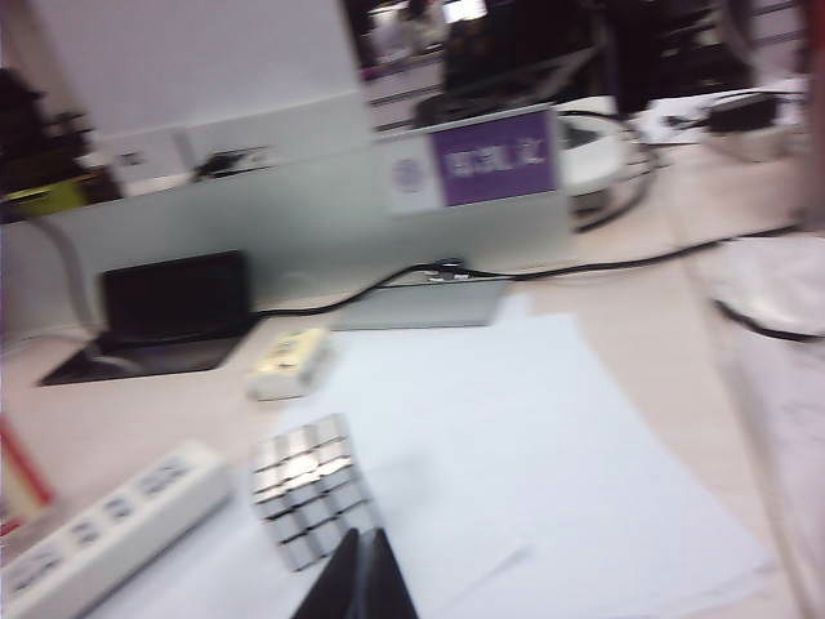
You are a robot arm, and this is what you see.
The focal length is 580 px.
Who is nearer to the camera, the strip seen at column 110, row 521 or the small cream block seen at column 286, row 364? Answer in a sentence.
Of the strip seen at column 110, row 521 and the small cream block seen at column 286, row 364, the one in front from the camera's view is the strip.
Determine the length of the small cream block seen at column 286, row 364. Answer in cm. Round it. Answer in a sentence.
Tip to tip, the small cream block seen at column 286, row 364 measures about 9 centimeters.
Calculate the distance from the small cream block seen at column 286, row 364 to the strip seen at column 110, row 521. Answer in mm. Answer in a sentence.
The estimated distance from the strip seen at column 110, row 521 to the small cream block seen at column 286, row 364 is 190 millimeters.
